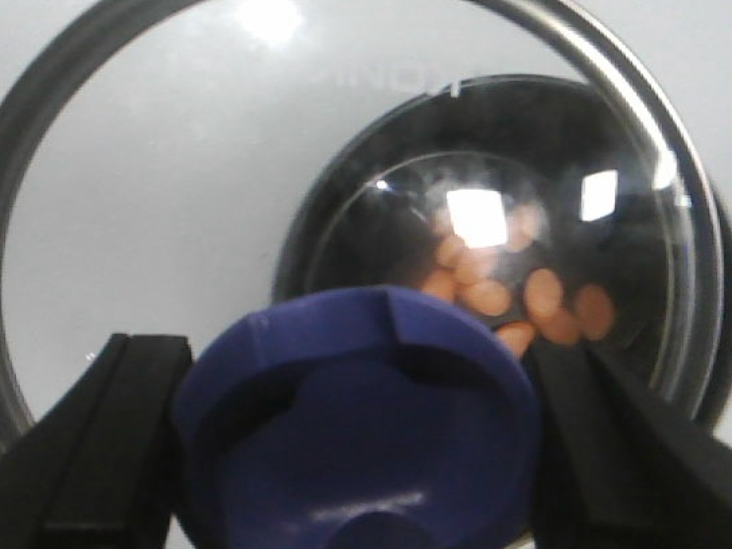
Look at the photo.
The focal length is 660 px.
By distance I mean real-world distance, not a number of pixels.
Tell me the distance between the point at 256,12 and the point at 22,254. 6.3 inches
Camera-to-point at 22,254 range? 12.2 inches
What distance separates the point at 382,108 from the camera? 12.6 inches
